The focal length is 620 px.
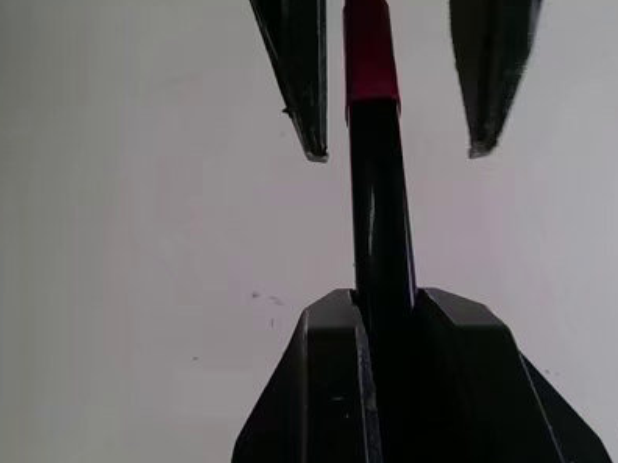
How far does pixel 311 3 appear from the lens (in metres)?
0.113

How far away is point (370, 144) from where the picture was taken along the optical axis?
0.336ft

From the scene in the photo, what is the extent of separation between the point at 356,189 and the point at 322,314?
0.024 meters

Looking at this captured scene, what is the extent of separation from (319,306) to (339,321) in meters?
0.011

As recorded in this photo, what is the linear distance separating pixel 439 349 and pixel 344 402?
1.6 centimetres

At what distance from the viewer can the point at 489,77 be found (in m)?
0.105

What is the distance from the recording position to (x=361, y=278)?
0.094 meters

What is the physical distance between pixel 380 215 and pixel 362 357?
3.1cm

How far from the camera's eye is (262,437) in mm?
64

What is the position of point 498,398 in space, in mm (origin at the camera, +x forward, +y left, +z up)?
(64, -20, -18)

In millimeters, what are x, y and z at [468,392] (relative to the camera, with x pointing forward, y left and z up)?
(64, -17, -17)

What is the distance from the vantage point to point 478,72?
106 millimetres

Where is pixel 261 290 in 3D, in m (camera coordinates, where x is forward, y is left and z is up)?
(0.185, 0.014, -0.018)

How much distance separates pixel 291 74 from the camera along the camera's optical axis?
103mm

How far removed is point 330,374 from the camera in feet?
0.223

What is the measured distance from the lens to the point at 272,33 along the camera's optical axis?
0.330 ft
